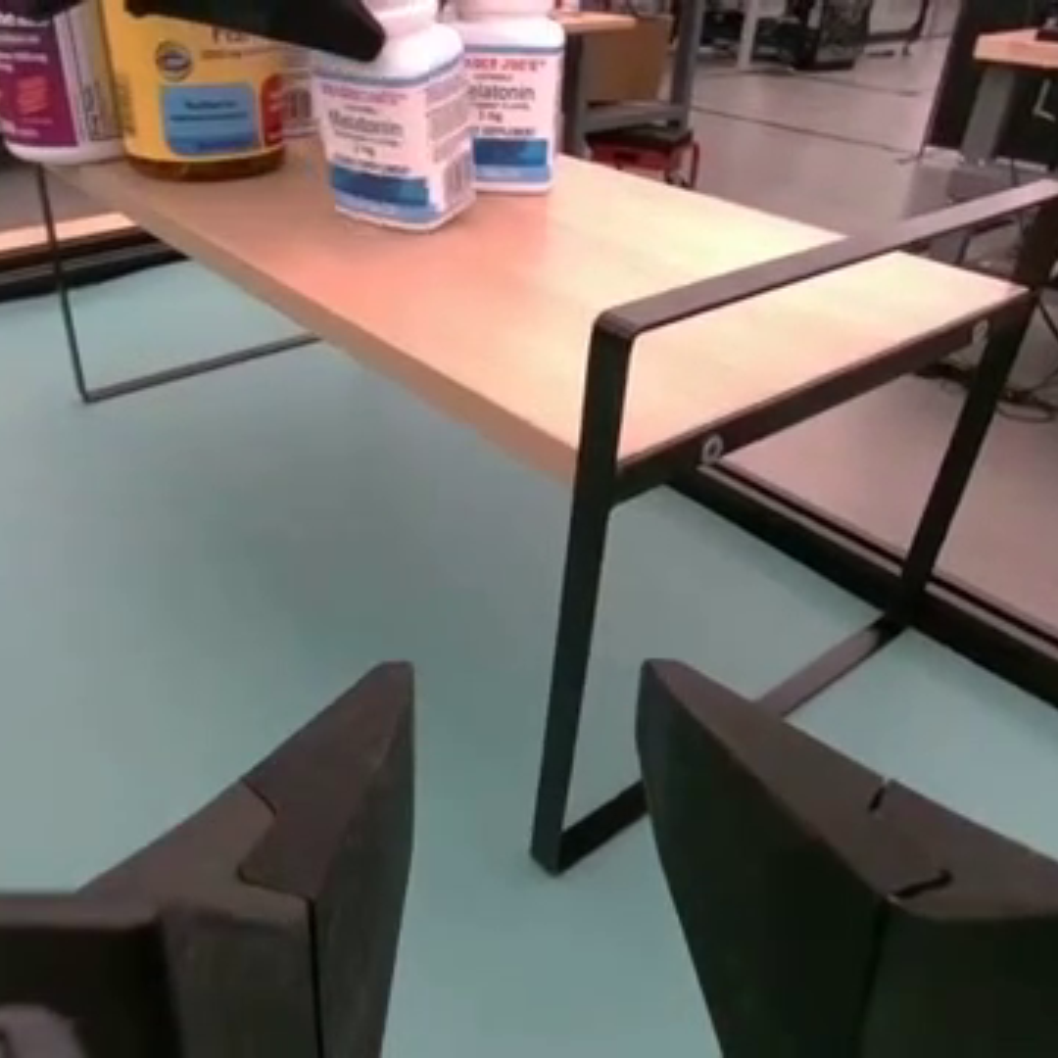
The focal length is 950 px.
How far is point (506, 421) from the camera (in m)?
0.24
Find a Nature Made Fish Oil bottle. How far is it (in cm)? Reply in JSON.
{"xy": [198, 72], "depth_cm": 36.4}
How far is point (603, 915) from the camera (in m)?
0.28
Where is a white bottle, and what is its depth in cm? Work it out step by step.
Pixel: (392, 101)
Endpoints: (319, 125), (468, 107)
Apparent size = √((468 - 319)² + (125 - 107)²) = 150 px
Real size ≈ 5.4 cm
Depth = focal length · real size / apparent size = 950 · 5.4 / 150 = 34.2 cm
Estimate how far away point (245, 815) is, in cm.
6.8
